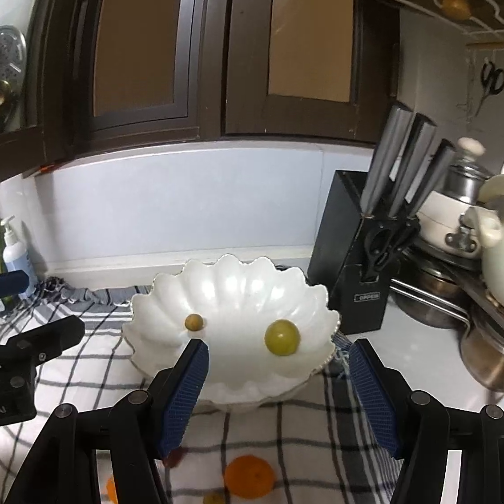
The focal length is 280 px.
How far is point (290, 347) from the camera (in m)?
0.340
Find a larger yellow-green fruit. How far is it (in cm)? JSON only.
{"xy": [280, 335], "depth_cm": 34.0}
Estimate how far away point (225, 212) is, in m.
0.464
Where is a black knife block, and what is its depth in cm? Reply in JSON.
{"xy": [337, 264], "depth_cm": 36.2}
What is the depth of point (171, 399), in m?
0.074
